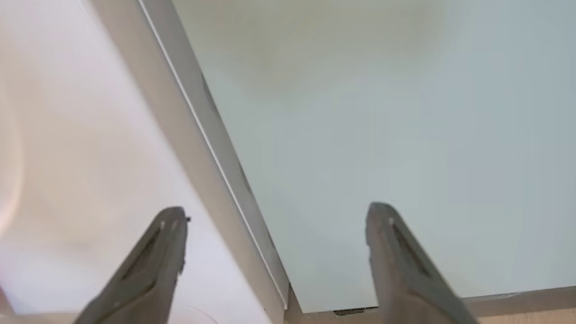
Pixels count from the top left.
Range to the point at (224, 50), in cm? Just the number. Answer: 24.2
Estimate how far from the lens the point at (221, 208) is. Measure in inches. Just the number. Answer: 13.6
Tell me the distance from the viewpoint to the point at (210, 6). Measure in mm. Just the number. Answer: 225
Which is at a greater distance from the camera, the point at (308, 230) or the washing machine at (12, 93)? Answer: point at (308, 230)
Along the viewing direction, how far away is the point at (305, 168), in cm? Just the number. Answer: 30.6
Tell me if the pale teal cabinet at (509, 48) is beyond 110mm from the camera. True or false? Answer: True.
